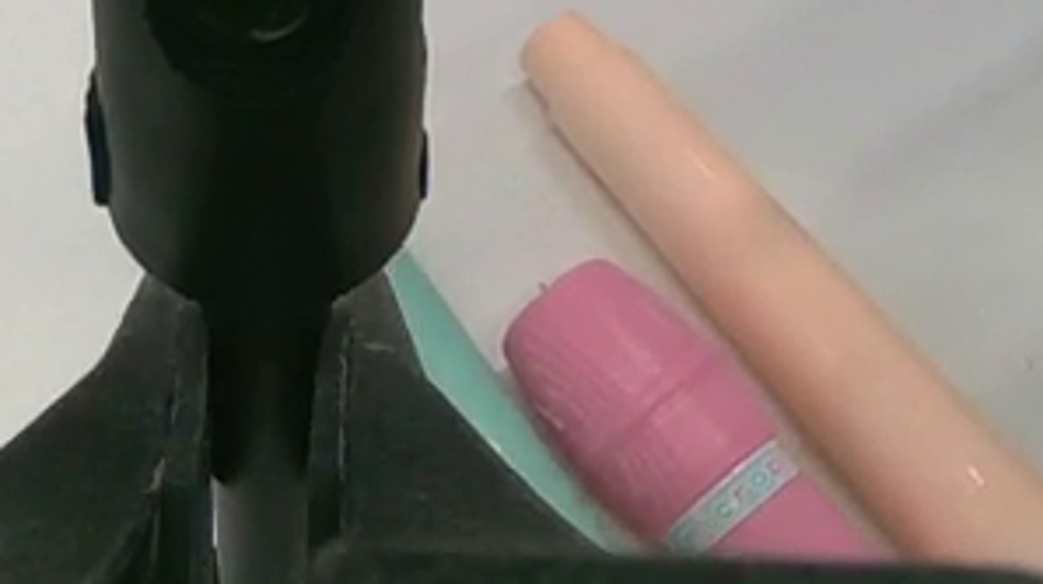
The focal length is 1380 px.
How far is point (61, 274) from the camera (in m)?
0.370
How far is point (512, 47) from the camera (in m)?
0.432
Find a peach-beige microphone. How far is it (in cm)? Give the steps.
Location: (918, 456)
Edges: (812, 446), (912, 342)
Size in the image = √((912 − 812)² + (446 − 342)²) = 144 px
Actual size ≈ 3.6 cm
Distance = focal length × actual size ÷ size in the image = 1380 × 3.6 ÷ 144 = 34.5 cm
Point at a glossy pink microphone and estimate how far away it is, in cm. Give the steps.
Location: (656, 417)
Edges: (605, 507), (758, 390)
Size in the image = √((758 − 605)² + (507 − 390)²) = 193 px
Actual size ≈ 4.5 cm
Distance = focal length × actual size ÷ size in the image = 1380 × 4.5 ÷ 193 = 32.2 cm
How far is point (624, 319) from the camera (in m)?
0.327
